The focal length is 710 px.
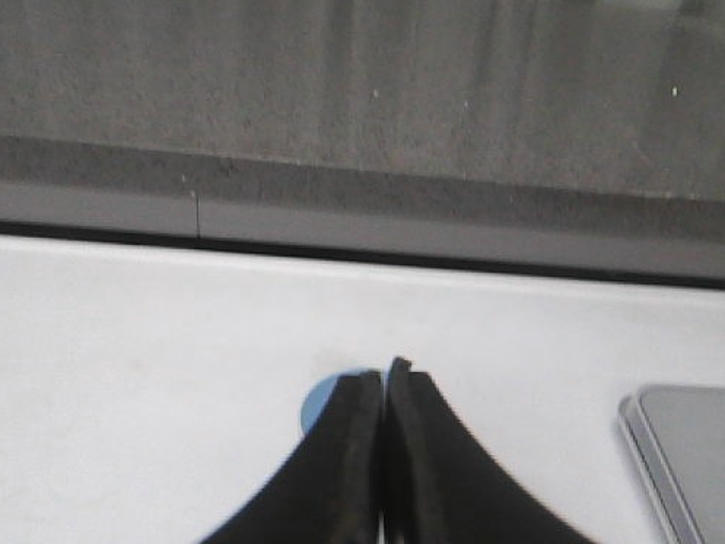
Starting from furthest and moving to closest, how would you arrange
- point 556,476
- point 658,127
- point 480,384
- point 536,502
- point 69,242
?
point 658,127
point 69,242
point 480,384
point 556,476
point 536,502

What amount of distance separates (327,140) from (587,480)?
1.041ft

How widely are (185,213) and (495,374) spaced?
0.27 m

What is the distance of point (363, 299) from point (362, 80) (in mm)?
241

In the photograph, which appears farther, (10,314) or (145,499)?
(10,314)

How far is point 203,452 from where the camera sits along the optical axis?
433mm

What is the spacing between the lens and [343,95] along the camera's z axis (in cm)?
65.4

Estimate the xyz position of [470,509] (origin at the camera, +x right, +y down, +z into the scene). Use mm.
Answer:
(12, 25, 77)

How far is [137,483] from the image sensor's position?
412mm

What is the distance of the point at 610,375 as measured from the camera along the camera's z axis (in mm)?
523

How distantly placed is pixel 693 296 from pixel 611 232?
104 millimetres

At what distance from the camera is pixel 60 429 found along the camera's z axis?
0.44 meters

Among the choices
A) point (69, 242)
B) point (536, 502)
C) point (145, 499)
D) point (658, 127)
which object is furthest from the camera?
point (658, 127)

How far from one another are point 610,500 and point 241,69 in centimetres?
48.7

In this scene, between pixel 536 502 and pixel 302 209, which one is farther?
pixel 302 209

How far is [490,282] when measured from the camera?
60.1 cm

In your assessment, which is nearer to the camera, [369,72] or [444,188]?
[444,188]

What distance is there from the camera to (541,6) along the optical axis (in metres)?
1.01

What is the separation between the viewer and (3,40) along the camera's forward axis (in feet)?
2.20

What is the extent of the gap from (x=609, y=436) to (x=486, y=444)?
0.278ft

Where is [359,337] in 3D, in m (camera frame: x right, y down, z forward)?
(-0.002, 0.048, 0.529)

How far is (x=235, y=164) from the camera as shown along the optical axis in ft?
1.78

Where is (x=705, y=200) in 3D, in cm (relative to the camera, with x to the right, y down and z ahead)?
(27.1, -5.7, 56.1)
